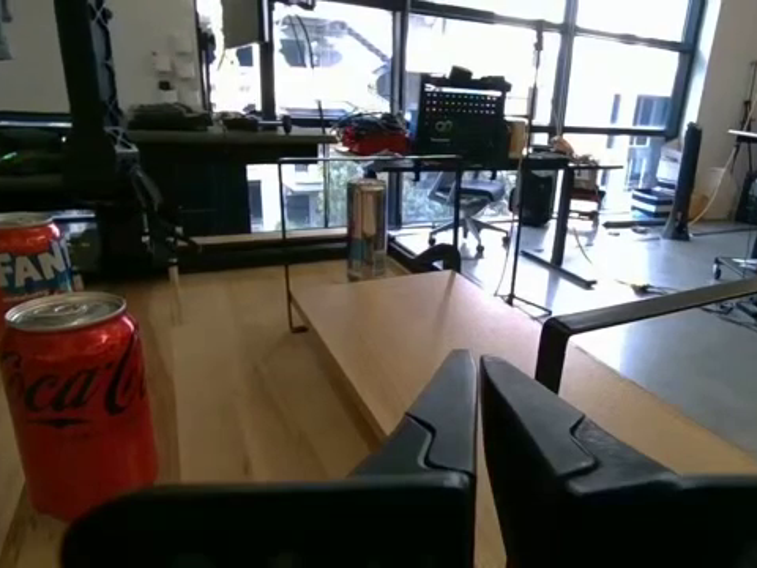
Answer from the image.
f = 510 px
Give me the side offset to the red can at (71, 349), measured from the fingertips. Should be 8.0in to the left.
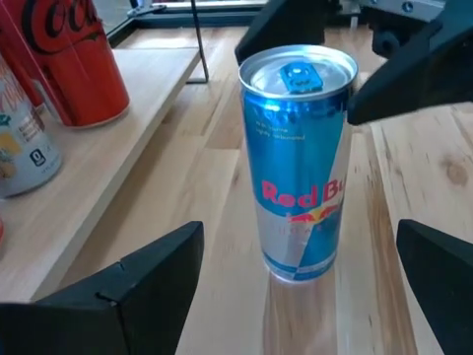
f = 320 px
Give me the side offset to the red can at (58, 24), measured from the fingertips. Should be 6.3in to the left.
